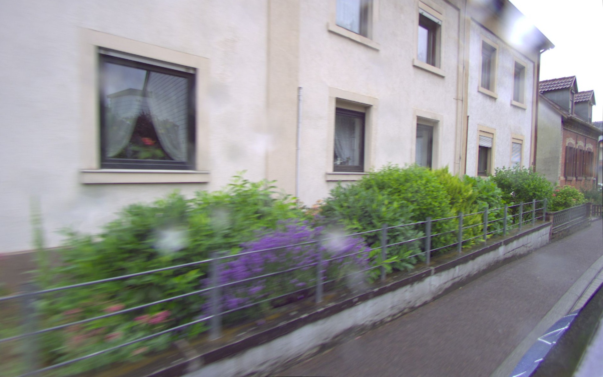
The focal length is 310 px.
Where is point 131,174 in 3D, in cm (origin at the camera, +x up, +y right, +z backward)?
(12, -202, -379)

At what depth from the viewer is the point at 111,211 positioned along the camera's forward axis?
3695 millimetres

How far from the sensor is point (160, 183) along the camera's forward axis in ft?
13.2

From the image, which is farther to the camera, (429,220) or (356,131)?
(356,131)

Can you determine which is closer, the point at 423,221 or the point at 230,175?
the point at 423,221

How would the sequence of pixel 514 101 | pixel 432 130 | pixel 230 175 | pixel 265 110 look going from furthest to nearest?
1. pixel 514 101
2. pixel 432 130
3. pixel 265 110
4. pixel 230 175

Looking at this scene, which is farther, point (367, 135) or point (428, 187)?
point (367, 135)

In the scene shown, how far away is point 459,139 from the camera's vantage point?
8715 mm

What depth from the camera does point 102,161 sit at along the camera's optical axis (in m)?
3.65

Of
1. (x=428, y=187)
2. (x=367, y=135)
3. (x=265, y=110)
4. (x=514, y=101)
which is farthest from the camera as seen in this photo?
(x=514, y=101)

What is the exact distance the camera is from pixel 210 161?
446cm

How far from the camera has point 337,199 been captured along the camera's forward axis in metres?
4.24

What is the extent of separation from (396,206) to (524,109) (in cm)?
1092

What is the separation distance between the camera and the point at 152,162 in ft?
13.2

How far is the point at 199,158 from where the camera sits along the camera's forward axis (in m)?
4.37

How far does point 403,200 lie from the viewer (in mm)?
4227

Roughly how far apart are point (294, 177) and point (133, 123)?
2517 millimetres

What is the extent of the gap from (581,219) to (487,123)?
420 cm

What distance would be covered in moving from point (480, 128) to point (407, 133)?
374cm

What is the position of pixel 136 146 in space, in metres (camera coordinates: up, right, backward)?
(0.47, -2.07, -4.02)

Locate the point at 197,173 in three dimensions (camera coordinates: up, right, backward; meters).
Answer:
(0.15, -1.37, -4.27)

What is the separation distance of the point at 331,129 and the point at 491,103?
6.73 m

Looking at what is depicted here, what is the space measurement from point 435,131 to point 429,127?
223 mm
